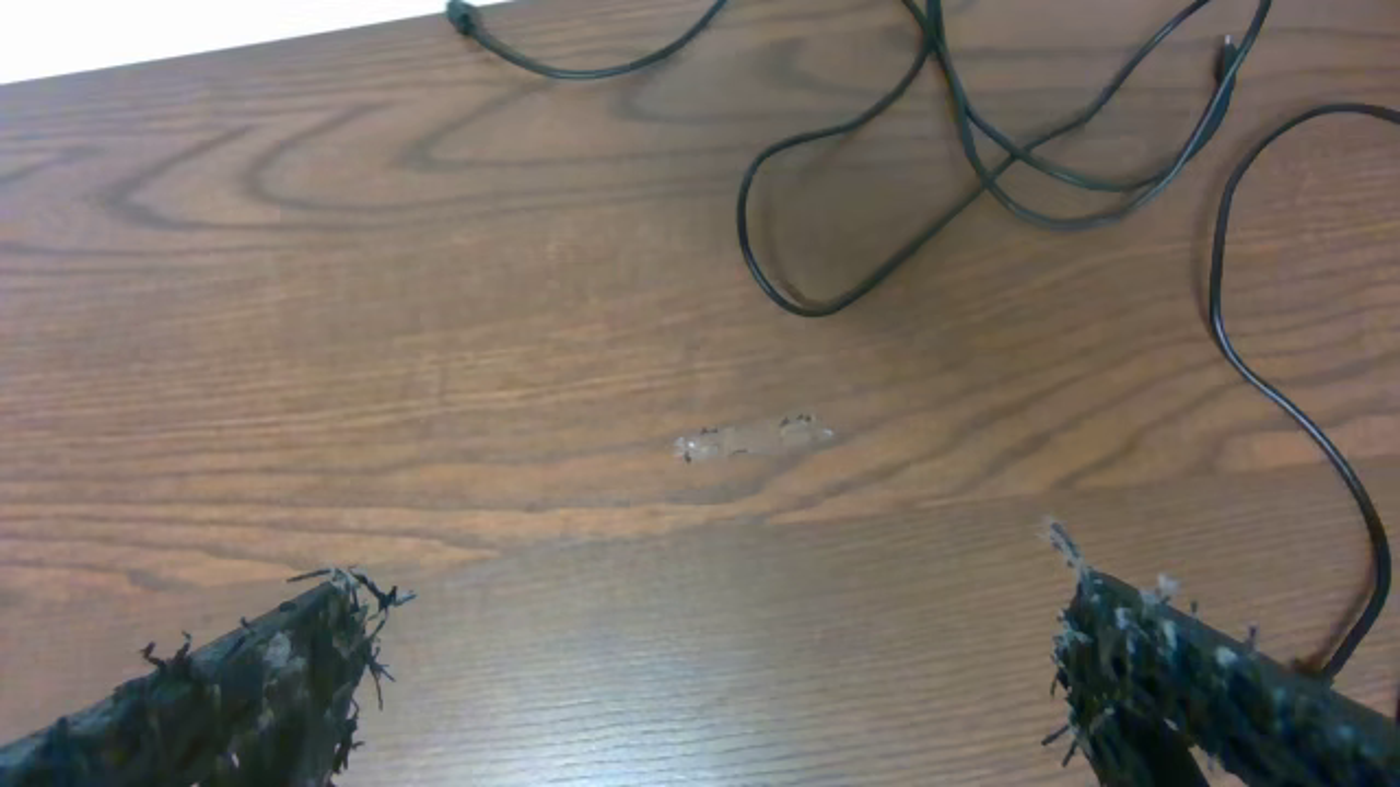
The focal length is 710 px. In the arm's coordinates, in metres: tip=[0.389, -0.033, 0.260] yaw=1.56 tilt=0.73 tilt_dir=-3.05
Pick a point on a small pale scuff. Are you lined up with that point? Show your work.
Small pale scuff: at (744, 440)
Where the gripper would land if lowered vertically: (746, 621)
Offset right in the picture ≈ 0.001 m
Offset up in the picture ≈ 0.090 m
Picture right, in the arm's axes = (cos(yaw), sin(yaw)) = (cos(1.56), sin(1.56)) = (0.011, 1.000)
Picture up, in the arm's axes = (-sin(yaw), cos(yaw)) = (-1.000, 0.011)
Move = offset right × picture right + offset up × picture up = 0.001 × (0.011, 1.000) + 0.090 × (-1.000, 0.011) = (-0.090, 0.002) m
Target = tip + move = (0.389, -0.033) + (-0.090, 0.002) = (0.299, -0.031) m
Distance to move = √((-0.090)² + 0.002²) = 0.090 m
Lined up (within 0.02 m)? 0.090 ≥ 0.02, so no
